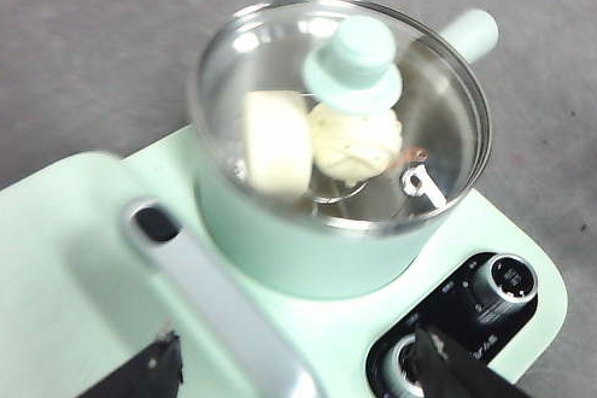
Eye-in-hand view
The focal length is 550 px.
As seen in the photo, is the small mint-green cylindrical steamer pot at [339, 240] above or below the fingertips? Above.
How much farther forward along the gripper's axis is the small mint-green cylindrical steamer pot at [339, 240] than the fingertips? 134 millimeters.
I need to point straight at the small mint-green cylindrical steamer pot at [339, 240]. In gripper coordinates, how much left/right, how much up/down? 17 millimeters right / 31 millimeters down.
